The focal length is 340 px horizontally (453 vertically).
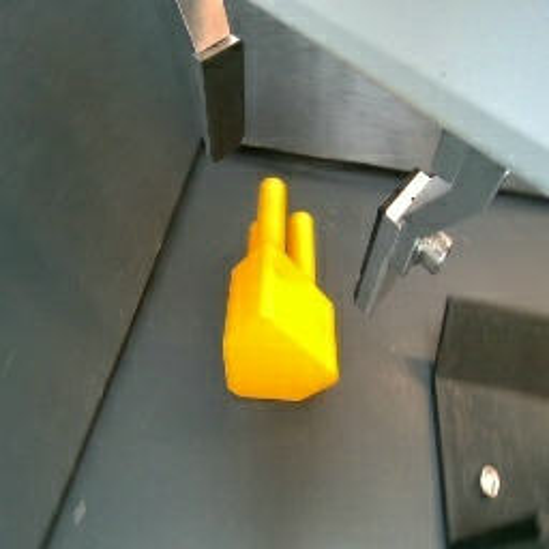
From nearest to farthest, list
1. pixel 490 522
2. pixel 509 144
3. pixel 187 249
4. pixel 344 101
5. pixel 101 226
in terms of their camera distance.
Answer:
pixel 509 144
pixel 490 522
pixel 101 226
pixel 187 249
pixel 344 101

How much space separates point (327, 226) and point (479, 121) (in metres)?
0.223

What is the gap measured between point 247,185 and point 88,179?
13.0 cm

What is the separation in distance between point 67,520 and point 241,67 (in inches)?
7.84

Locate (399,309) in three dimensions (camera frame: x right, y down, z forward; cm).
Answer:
(9.7, 1.8, 24.6)

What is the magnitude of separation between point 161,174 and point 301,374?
0.171 meters

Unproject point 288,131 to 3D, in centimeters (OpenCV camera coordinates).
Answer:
(1.9, -10.0, 30.9)

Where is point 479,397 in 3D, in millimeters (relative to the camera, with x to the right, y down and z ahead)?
(133, 57, 209)

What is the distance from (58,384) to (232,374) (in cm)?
9.9

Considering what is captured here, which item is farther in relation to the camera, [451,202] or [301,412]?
[301,412]

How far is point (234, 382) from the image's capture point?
0.199 meters

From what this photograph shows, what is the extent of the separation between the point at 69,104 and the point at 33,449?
16.4cm

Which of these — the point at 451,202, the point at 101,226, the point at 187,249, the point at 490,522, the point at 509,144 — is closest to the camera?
the point at 509,144

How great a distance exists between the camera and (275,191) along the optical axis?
0.754 ft

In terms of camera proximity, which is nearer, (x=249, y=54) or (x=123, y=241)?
(x=123, y=241)

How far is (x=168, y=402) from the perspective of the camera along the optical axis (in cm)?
21.3

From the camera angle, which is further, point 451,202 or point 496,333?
point 496,333

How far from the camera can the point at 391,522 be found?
0.184 meters

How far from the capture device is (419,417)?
0.689 ft

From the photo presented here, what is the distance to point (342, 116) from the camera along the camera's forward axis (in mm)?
302

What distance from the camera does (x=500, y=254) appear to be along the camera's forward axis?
0.889 ft

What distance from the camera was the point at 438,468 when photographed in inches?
7.72

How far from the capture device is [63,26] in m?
0.232
